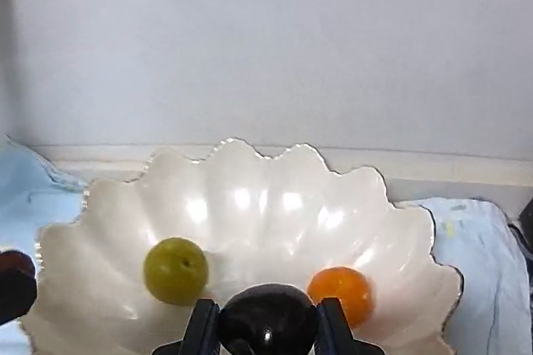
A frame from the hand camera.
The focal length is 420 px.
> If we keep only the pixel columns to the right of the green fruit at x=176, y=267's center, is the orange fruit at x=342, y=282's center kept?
yes
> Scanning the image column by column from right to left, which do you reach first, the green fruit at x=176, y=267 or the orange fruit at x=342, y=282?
the orange fruit
